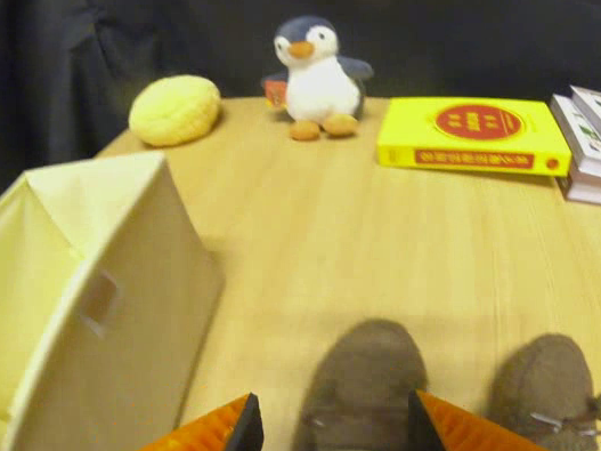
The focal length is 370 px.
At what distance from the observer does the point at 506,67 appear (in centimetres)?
59.4

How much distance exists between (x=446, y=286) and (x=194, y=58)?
89.6 centimetres

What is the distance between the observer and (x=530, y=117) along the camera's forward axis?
47.1 centimetres

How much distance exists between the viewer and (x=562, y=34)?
487 mm

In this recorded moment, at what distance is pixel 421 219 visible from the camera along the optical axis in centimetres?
42.4

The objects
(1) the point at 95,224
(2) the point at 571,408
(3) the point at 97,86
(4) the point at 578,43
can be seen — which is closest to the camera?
(2) the point at 571,408

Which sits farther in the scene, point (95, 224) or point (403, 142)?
point (403, 142)

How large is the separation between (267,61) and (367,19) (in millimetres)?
272

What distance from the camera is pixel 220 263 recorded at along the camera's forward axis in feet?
1.372

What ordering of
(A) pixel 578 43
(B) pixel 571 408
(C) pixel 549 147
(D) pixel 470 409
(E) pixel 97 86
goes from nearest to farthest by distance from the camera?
(B) pixel 571 408
(D) pixel 470 409
(C) pixel 549 147
(A) pixel 578 43
(E) pixel 97 86

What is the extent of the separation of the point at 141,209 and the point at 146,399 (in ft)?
0.537

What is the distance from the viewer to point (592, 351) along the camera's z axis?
0.843ft

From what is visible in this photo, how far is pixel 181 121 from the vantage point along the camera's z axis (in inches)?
23.98

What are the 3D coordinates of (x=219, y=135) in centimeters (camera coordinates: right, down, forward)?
(-15.0, -19.1, 66.2)

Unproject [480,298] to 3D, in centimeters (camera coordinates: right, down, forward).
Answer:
(17.6, 8.1, 33.0)

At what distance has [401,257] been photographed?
38.6 centimetres

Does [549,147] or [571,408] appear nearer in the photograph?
[571,408]

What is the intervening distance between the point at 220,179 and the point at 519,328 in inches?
17.76

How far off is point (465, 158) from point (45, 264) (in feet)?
1.771

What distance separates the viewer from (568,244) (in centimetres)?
35.8

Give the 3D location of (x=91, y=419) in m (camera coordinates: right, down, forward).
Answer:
(-0.134, 0.134, 0.177)

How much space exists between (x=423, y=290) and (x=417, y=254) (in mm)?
53

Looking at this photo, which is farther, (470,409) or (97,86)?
(97,86)
